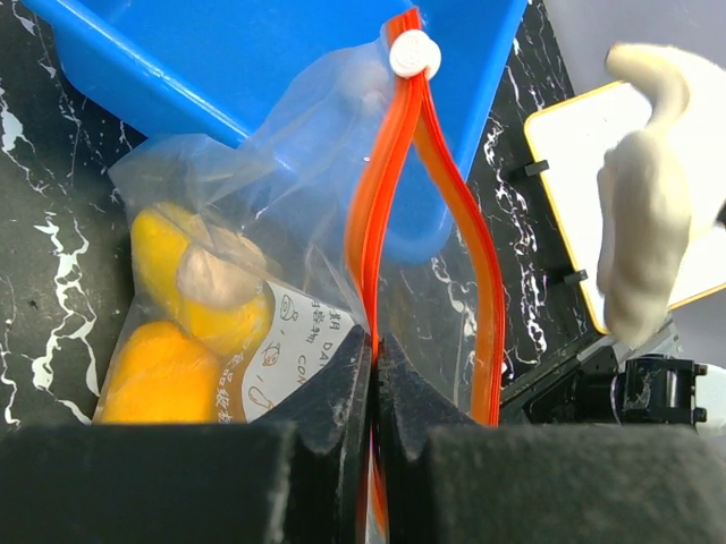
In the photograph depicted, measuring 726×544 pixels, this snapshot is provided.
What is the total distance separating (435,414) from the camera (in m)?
0.082

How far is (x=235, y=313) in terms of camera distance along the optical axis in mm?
270

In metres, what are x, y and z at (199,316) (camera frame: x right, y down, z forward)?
(-0.094, 0.026, 0.284)

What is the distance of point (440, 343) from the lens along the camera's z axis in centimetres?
48.7

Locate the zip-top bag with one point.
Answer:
[237, 204]

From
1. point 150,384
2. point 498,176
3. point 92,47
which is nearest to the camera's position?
point 92,47

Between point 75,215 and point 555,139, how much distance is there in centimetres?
52.3

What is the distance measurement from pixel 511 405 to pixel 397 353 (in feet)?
1.533

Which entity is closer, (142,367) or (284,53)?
(142,367)

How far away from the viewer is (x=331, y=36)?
1.605ft

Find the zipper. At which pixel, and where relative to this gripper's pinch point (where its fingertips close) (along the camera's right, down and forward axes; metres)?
[371, 221], offset (-0.001, -0.034, -0.018)

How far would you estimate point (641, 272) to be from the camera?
127 mm

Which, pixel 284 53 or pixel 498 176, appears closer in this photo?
pixel 284 53

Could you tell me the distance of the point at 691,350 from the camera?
753mm

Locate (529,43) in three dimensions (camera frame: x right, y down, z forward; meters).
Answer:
(0.237, -0.326, 0.690)

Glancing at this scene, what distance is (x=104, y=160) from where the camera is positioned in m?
0.356

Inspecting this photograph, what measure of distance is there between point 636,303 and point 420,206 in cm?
23.8

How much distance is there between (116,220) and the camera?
35.4 centimetres

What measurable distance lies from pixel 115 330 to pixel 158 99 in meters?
0.161
